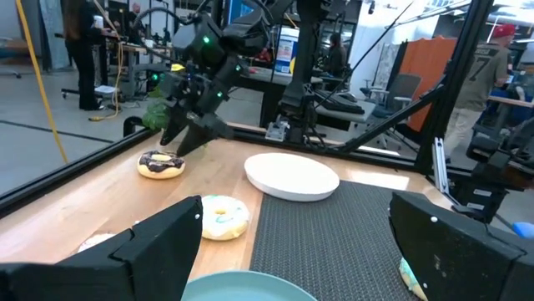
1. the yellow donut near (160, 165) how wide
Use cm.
5.3 cm
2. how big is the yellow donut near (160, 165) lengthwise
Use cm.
8.1 cm
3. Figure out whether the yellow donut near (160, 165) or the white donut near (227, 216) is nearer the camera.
the white donut
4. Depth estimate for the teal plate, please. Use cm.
28.1 cm
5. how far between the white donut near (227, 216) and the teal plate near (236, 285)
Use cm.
11.3 cm
